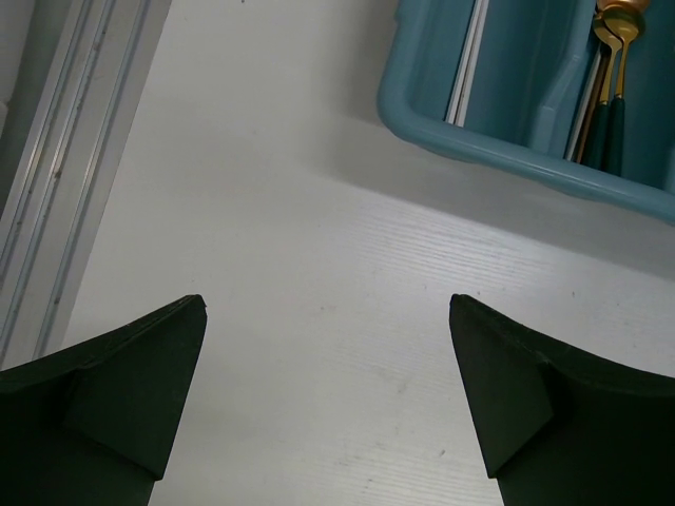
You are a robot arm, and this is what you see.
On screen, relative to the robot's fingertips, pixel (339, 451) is lower.
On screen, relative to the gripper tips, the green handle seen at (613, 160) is higher.
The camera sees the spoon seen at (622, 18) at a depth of 37.8 centimeters.
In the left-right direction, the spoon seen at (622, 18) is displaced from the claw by 26.8 centimeters to the right.
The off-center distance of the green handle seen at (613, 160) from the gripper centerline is 24.9 centimeters to the right.
